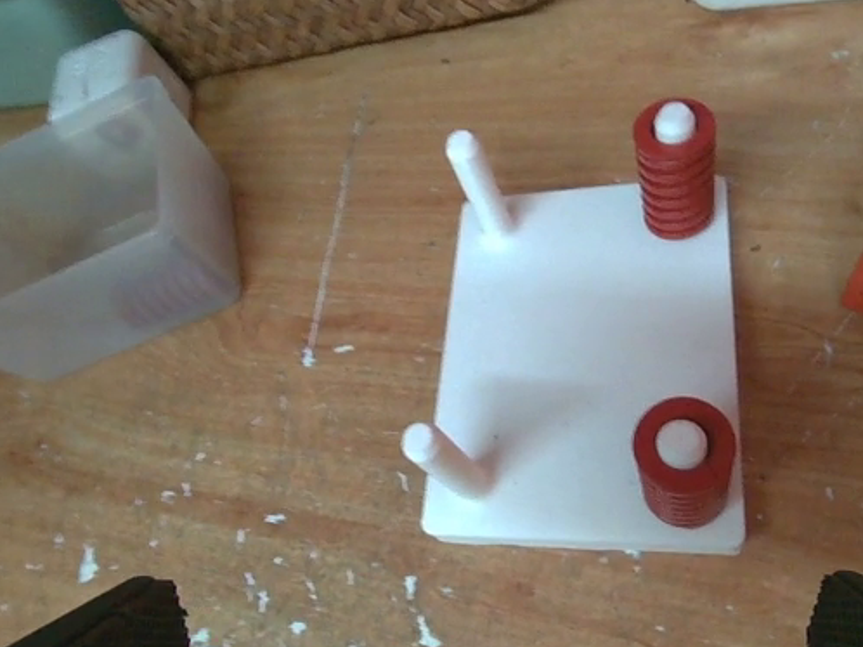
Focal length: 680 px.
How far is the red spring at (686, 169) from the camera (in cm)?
25.9
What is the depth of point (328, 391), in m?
0.32
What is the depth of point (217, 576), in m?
0.30
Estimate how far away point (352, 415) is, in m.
0.31
